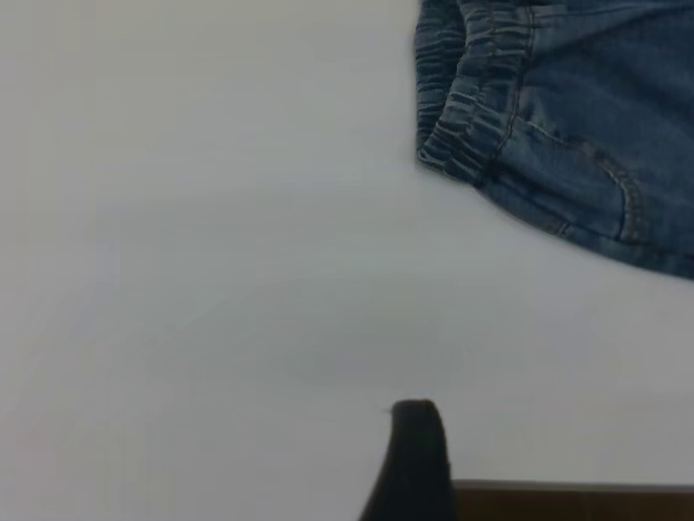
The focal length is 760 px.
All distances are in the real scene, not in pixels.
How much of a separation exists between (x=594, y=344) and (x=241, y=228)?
0.22 metres

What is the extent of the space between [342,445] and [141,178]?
0.721 feet

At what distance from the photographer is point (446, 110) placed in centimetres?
47.3

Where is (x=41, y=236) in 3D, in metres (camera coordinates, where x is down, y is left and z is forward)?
(-0.014, 0.187, 0.472)

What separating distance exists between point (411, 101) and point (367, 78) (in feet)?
0.12

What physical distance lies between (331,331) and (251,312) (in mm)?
48

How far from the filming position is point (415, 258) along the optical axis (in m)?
0.46

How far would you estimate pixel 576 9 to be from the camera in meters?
0.49

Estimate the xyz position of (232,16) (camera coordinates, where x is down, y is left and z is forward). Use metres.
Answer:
(-0.174, 0.082, 0.555)

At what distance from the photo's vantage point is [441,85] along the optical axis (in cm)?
48.8

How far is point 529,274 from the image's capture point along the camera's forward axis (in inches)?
17.57

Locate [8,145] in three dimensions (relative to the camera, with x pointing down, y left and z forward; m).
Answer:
(-0.076, 0.223, 0.510)

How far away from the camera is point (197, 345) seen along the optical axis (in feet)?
1.41

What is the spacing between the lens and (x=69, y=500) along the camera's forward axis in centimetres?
38.8

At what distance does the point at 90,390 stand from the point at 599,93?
342 millimetres

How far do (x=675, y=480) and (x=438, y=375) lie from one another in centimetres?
12.7

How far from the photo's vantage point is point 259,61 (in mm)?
534

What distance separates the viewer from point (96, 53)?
21.49 inches
